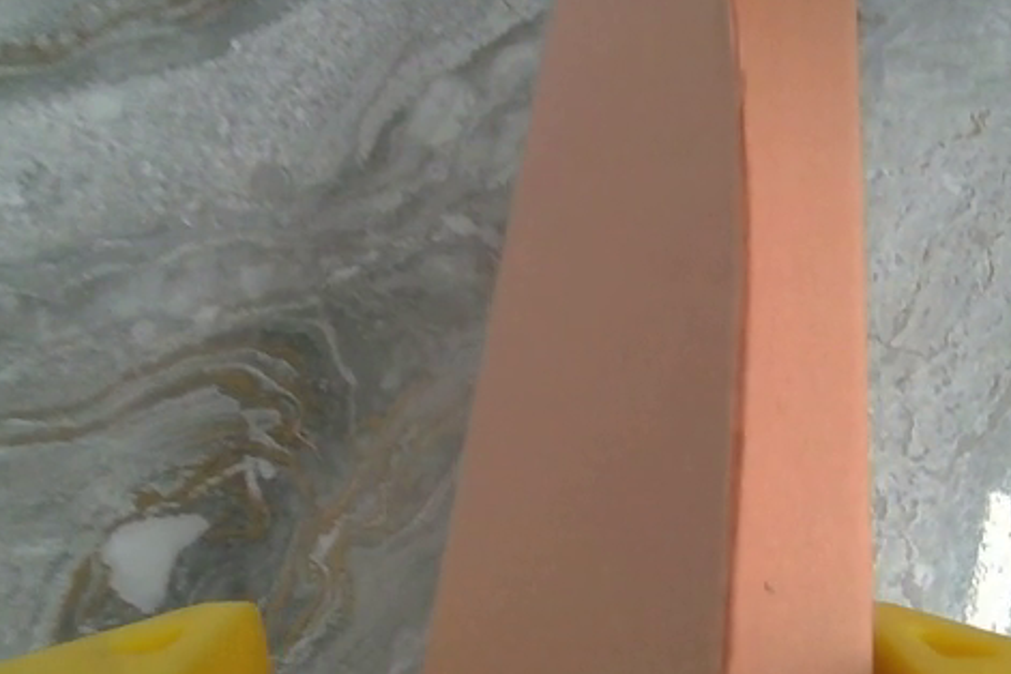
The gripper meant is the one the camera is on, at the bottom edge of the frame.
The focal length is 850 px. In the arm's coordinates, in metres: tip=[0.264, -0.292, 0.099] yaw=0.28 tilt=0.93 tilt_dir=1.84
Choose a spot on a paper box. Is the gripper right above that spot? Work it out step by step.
Paper box: pixel (651, 376)
Spot straight below the gripper: (546, 650)
Gap right in the picture ~ 0.011 m
Gap up in the picture ~ 0.025 m
Picture right, in the arm's axes = (cos(yaw), sin(yaw)) = (cos(0.28), sin(0.28)) = (0.961, 0.276)
Picture up, in the arm's axes = (-sin(yaw), cos(yaw)) = (-0.276, 0.961)
Move = gap right * picture right + gap up * picture up = 0.011 * (0.961, 0.276) + 0.025 * (-0.276, 0.961) = (0.004, 0.027) m
Target = tip + move = (0.264, -0.292) + (0.004, 0.027) = (0.268, -0.265) m
Distance to move = sqrt(0.004**2 + 0.027**2) = 0.027 m
Lined up (within 0.02 m)? 0.027 >= 0.02, so no
